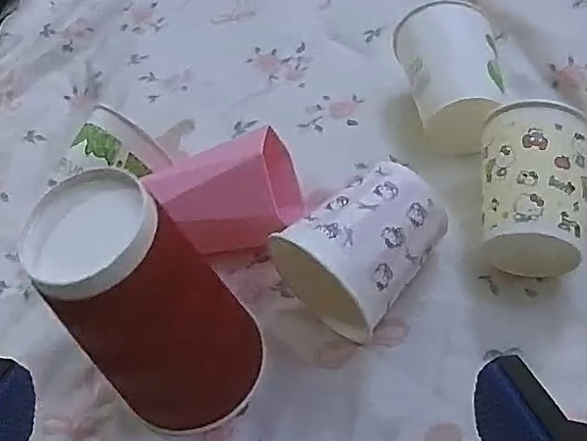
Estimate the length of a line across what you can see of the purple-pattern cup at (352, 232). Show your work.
Physical size ~ 5.7 cm
Edges: (320, 205), (410, 283)
Size in pixels = sqrt((410 - 320)**2 + (283 - 205)**2) = 119 px
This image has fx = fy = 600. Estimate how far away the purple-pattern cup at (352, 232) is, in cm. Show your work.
Distance from the camera = focal length * physical size / size in pixels = 600 * 5.7 / 119 = 28.7 cm
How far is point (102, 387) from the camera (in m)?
0.32
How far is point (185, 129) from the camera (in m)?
0.45
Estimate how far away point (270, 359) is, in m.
0.31
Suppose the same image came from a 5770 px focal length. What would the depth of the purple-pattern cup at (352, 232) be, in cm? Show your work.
Distance from the camera = focal length * physical size / size in pixels = 5770 * 5.7 / 119 = 276.4 cm
